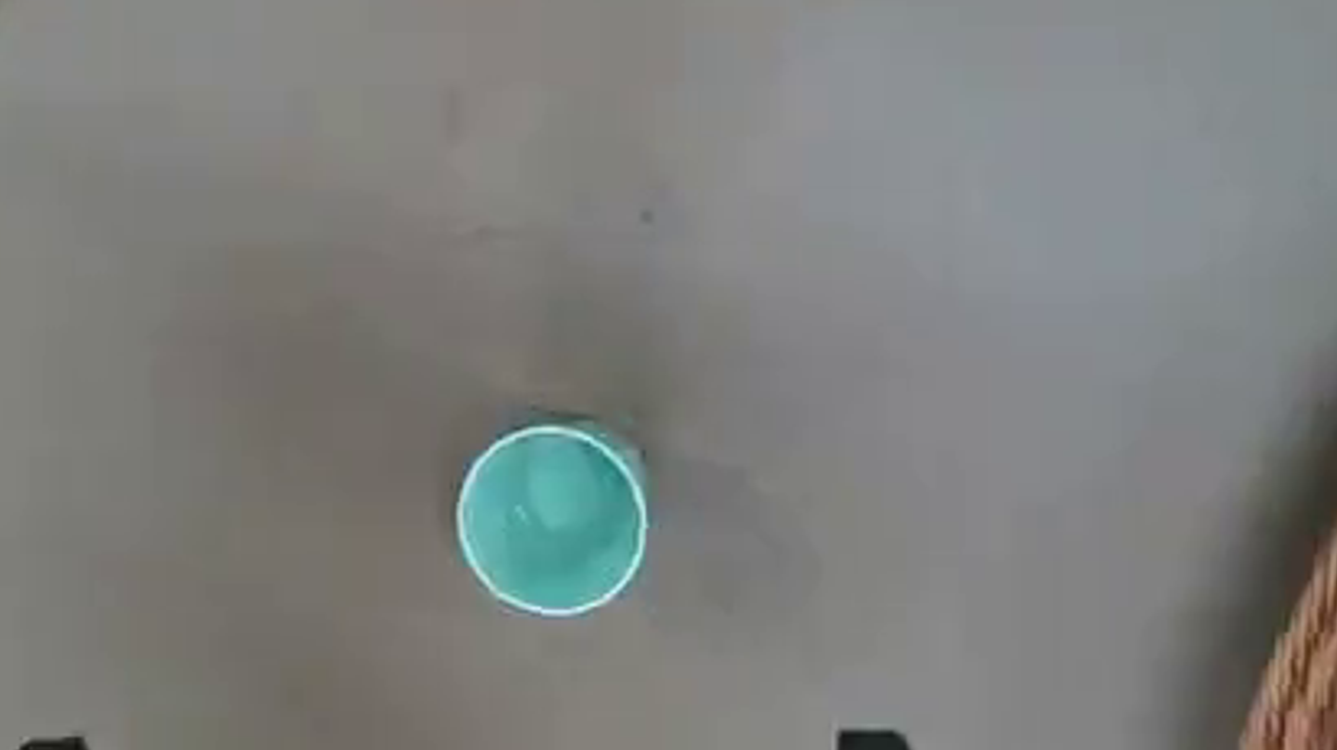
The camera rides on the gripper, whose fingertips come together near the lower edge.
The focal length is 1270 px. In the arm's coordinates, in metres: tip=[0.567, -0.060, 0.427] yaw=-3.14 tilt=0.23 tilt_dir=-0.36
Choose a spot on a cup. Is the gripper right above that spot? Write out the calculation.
Cup: at (549, 520)
Spot straight below the gripper: (729, 385)
Error right in the picture ≈ -0.080 m
Error up in the picture ≈ -0.061 m
Picture right, in the arm's axes = (cos(yaw), sin(yaw)) = (cos(-3.14), sin(-3.14)) = (-1.000, -0.002)
Picture up, in the arm's axes = (-sin(yaw), cos(yaw)) = (0.002, -1.000)
Move = error right × picture right + error up × picture up = -0.080 × (-1.000, -0.002) + (-0.061) × (0.002, -1.000) = (0.080, 0.061) m
Target = tip + move = (0.567, -0.060) + (0.080, 0.061) = (0.647, 0.001) m
Length of the move = √(0.080² + 0.061²) = 0.101 m
Lined up (within 0.02 m)? 0.101 ≥ 0.02, so no
